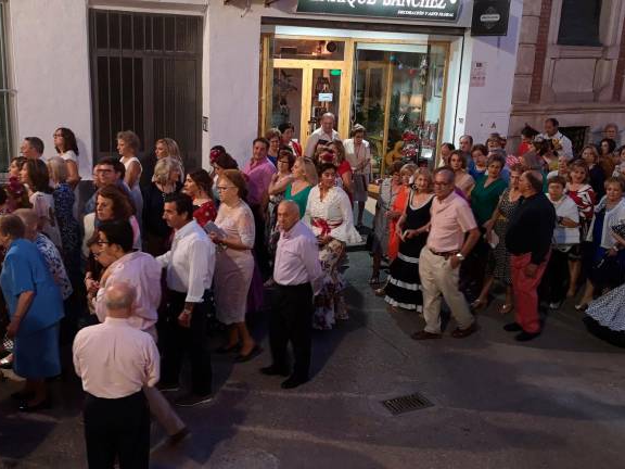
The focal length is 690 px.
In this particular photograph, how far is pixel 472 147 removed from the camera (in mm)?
9905

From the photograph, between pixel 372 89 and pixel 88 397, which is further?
pixel 372 89

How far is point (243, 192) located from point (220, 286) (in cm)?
90

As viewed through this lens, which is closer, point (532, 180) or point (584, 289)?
point (532, 180)

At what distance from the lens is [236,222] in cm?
606

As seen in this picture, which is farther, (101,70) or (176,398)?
(101,70)

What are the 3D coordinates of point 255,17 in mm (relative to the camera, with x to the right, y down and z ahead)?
(-889, -3376, 10670)

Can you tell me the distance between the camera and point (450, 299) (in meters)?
7.03

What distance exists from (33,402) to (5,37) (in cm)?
613

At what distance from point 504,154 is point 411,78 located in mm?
5738

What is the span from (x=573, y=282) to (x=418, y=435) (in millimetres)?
4293

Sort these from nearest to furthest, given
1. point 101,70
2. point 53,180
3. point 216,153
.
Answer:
point 53,180 < point 216,153 < point 101,70

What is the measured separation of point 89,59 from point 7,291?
5.96m

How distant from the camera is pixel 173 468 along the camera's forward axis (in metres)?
4.73

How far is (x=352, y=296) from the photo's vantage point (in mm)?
8372

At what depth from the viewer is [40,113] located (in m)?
9.69

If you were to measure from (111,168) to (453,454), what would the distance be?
3955mm

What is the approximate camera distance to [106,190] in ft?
17.1

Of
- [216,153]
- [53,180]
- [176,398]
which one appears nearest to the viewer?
[176,398]

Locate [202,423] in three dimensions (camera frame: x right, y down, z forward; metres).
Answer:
(-0.86, 1.47, 5.31)

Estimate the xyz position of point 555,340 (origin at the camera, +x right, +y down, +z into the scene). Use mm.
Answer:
(2585, 1128, 7368)

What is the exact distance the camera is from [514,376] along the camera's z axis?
6454mm

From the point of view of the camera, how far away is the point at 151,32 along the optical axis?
33.7 ft
